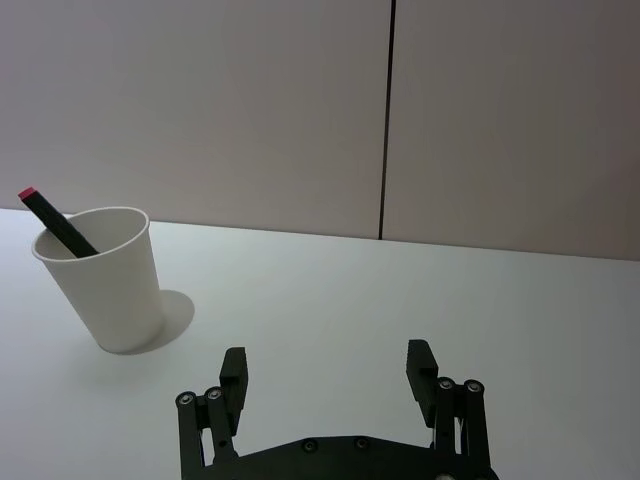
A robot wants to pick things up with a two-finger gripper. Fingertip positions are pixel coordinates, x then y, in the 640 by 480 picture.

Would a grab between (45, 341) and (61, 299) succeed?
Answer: No

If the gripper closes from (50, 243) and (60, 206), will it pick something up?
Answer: Yes

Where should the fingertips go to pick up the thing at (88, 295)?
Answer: [[3, 238], [72, 208]]

